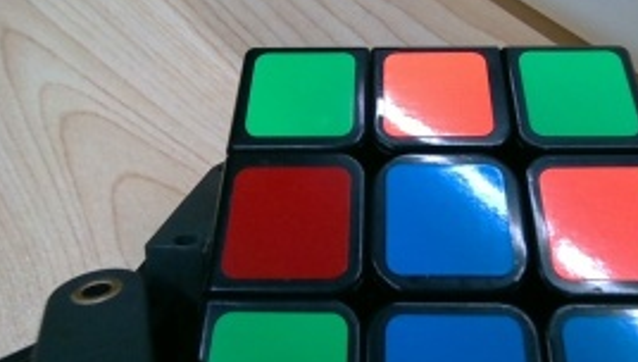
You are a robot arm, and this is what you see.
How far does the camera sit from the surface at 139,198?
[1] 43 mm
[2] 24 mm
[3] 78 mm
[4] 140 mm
4
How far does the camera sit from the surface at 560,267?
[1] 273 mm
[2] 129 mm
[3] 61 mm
3
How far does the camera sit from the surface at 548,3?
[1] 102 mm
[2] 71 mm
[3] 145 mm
3
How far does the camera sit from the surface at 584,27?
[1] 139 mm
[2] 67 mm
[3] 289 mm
1
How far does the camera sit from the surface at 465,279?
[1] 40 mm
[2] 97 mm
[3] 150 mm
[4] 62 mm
4
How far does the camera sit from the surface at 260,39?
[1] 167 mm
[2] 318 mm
1
